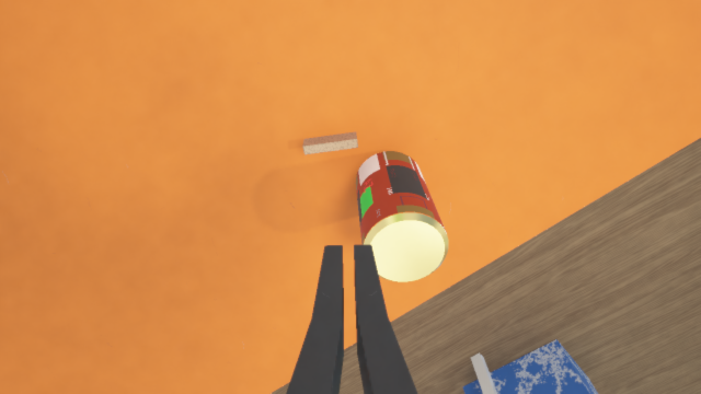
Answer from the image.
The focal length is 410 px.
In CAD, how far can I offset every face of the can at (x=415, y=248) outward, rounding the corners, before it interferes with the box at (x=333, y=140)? Around 2.0 centimetres.
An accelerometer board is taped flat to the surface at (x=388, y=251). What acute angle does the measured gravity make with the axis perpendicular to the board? Around 0°.
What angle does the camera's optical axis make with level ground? Around 60°.
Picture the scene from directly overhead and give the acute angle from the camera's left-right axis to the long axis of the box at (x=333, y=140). Around 7°.
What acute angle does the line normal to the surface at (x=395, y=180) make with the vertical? Around 90°.
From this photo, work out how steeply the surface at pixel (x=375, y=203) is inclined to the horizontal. Around 90°.
